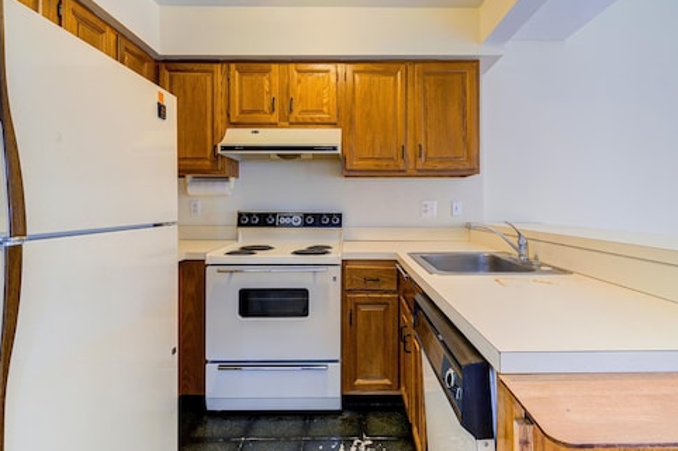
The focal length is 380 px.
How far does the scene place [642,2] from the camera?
2629 mm

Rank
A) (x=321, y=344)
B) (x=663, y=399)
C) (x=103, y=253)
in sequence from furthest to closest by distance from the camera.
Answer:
(x=321, y=344) > (x=103, y=253) > (x=663, y=399)

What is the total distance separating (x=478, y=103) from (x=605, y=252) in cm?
141

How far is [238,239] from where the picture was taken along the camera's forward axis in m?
2.71

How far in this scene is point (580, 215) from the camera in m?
2.69

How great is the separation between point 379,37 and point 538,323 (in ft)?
6.76

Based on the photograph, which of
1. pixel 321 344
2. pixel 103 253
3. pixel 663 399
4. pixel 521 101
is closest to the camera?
pixel 663 399

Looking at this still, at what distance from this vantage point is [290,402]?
2.20 meters

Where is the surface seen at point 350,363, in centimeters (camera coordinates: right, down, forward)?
(8, 80, 224)

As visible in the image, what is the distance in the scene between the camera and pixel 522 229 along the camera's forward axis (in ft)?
6.70

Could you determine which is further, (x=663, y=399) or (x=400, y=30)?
(x=400, y=30)

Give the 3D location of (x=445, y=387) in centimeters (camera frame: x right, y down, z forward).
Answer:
(27, 40, 95)

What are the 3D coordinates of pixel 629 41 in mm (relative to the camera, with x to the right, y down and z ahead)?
(2183, -1384, 2627)

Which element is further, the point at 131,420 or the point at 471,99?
the point at 471,99

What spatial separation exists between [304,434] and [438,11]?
2.60 metres

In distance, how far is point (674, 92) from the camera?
2637 mm

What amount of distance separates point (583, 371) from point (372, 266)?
1.53 m

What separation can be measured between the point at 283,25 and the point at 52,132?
1.82m

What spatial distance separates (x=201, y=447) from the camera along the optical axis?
1948mm

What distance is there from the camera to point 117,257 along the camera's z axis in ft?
3.89

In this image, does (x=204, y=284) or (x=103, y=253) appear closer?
(x=103, y=253)

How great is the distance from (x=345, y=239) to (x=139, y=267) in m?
1.57

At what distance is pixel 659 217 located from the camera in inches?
105
